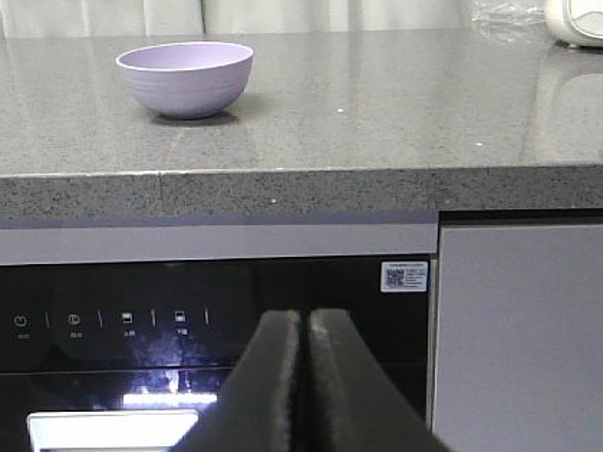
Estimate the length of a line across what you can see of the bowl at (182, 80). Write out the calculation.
Actual size ~ 11.5 cm
Opposite edges: (124, 80), (247, 80)
Size in pixels = 247 - 124 = 123 px
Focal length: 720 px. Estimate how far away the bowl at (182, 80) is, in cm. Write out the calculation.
Distance = focal length * actual size / size in pixels = 720 * 11.5 / 123 = 67.3 cm
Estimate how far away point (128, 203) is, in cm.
57.6
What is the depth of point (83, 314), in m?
0.64
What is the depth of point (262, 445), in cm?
7.7
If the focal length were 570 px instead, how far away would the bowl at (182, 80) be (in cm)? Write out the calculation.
Distance = focal length * actual size / size in pixels = 570 * 11.5 / 123 = 53.3 cm
